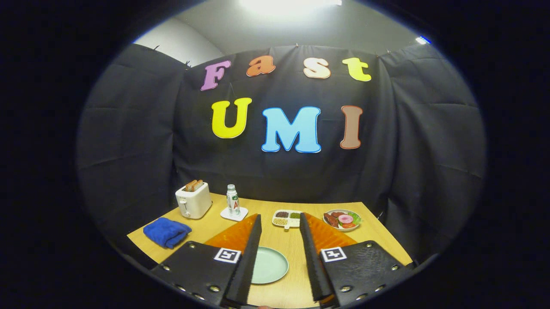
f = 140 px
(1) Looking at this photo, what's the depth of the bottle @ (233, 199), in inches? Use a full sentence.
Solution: The bottle @ (233, 199) sits 25.8 inches from the camera.
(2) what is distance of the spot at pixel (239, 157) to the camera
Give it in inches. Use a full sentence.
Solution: The z-distance from the camera to the spot at pixel (239, 157) is 36.5 inches.
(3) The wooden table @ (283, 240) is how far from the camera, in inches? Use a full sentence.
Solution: From the look of it, the wooden table @ (283, 240) is 19.5 inches from the camera.
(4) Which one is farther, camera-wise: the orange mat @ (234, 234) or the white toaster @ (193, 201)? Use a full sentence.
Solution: Of the orange mat @ (234, 234) and the white toaster @ (193, 201), the one with the larger depth is the white toaster.
